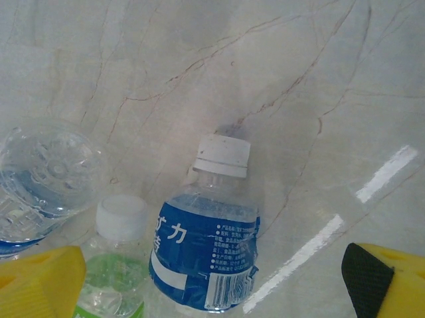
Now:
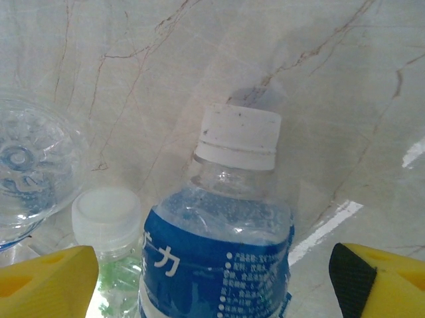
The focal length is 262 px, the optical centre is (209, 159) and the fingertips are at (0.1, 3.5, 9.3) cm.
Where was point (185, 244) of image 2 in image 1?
[190, 220]
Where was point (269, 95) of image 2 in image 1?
[243, 130]
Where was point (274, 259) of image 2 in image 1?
[246, 231]
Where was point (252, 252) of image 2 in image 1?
[233, 225]
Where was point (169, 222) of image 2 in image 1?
[178, 208]
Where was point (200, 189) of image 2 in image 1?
[198, 188]
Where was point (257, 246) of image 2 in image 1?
[235, 222]
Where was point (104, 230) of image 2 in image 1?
[122, 224]
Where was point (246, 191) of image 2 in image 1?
[228, 190]
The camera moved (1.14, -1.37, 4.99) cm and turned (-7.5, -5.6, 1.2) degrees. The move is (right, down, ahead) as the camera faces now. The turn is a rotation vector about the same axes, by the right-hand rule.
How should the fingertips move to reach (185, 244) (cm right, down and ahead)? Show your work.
Match in image 1: (190, 220)
Lens distortion: small
With the camera's turn undone = (190, 220) rotated by (7.5, 5.6, -1.2) degrees = (217, 185)
Parallax in y = 185 − 244 = -59 px
Pixels from centre = 185 − 159 = 26 px
Depth = (focal length × move down − pixels from centre × move ahead) ÷ parallax = (262 × (-1.37) − 26 × 4.99) ÷ (-59) = (-358.94 − 129.74) ÷ (-59) = -488.68 ÷ (-59) = 8.3 cm
Right of the camera = (x − centre x) × depth ÷ focal length = (185 − 209) × 8.3 ÷ 262 = -0.8 cm
Down from the camera = (y − centre y) × depth ÷ focal length = (244 − 159) × 8.3 ÷ 262 = 2.7 cm
Offset = (right, down, depth) − fingertips = (-0.8, 2.7, 8.3) − (0.1, 3.5, 9.3) = (-0.9, -0.8, -1.0) cm
Between the fingers? maybe
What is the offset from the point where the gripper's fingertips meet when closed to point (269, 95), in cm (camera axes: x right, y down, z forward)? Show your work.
Match in image 1: (243, 130)
Lens distortion: small
With the camera's turn undone = (243, 130) rotated by (7.5, 5.6, -1.2) degrees = (270, 93)
Parallax in y = 93 − 95 = -2 px, too small to triangulate
Depth by eye ≈ 11.1 cm
Right of the camera = (x − centre x) × depth ÷ focal length = (269 − 209) × 11.1 ÷ 262 = 2.5 cm
Down from the camera = (y − centre y) × depth ÷ focal length = (95 − 159) × 11.1 ÷ 262 = -2.7 cm
Offset = (right, down, depth) − fingertips = (2.5, -2.7, 11.1) − (0.1, 3.5, 9.3) = (2.4, -6.2, 1.8) cm
Between the fingers? no
